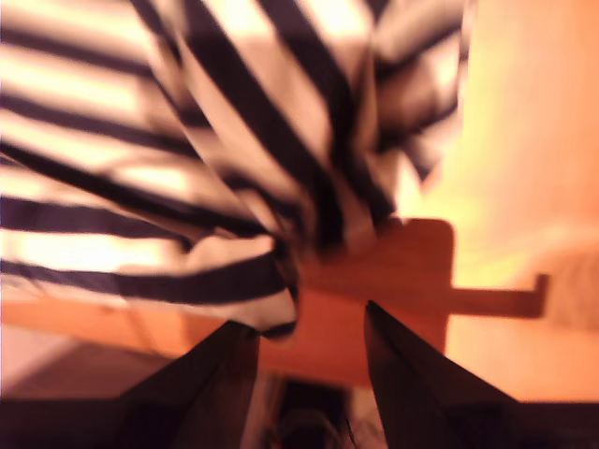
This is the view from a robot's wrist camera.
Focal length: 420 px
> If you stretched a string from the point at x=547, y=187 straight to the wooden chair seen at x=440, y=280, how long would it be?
0.052 m
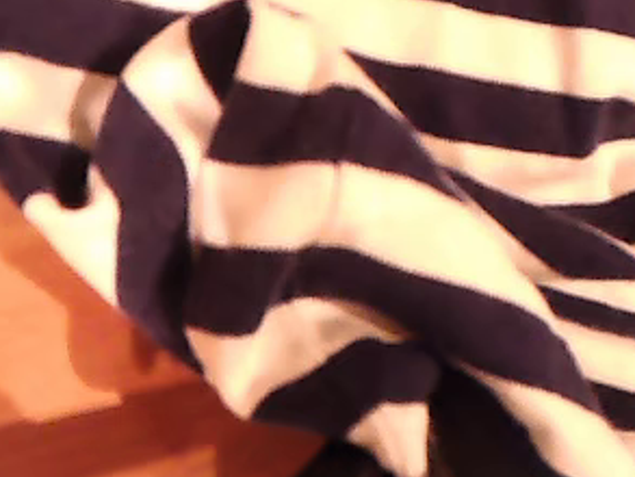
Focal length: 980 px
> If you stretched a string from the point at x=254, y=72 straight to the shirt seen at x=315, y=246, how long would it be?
0.024 m
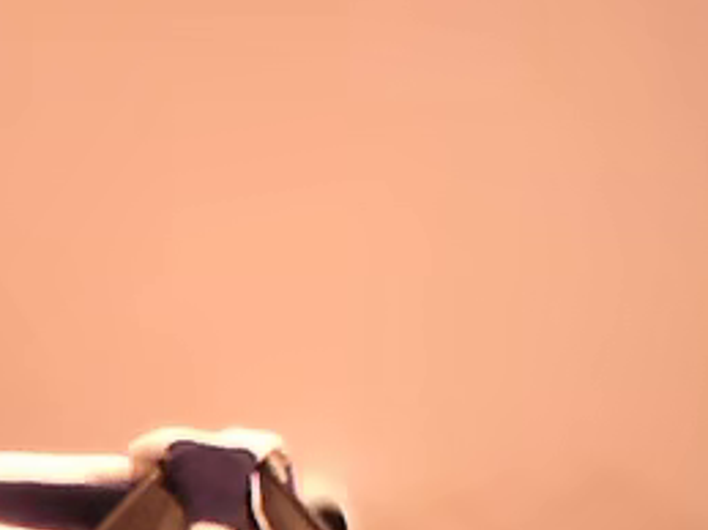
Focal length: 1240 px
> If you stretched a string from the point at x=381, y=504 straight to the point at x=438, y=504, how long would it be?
0.048 m
